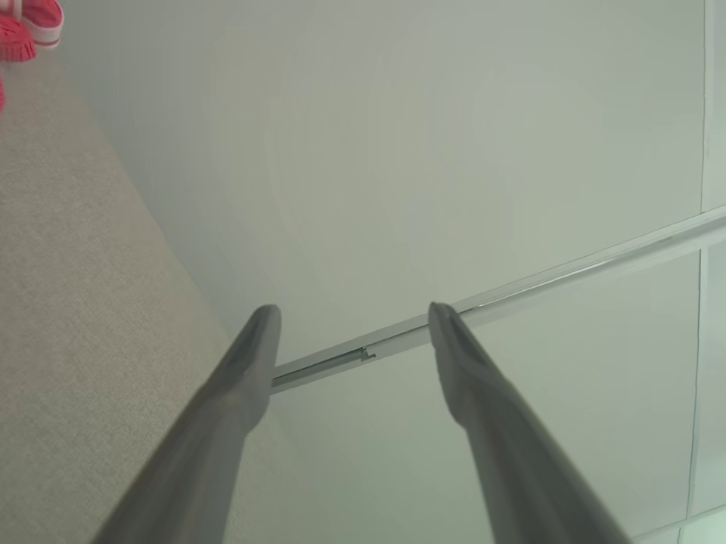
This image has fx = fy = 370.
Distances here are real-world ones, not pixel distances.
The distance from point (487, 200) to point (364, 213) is 21.7 cm.
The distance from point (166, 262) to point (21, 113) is 16.6 cm.
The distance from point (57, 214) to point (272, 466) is 32.7 cm.
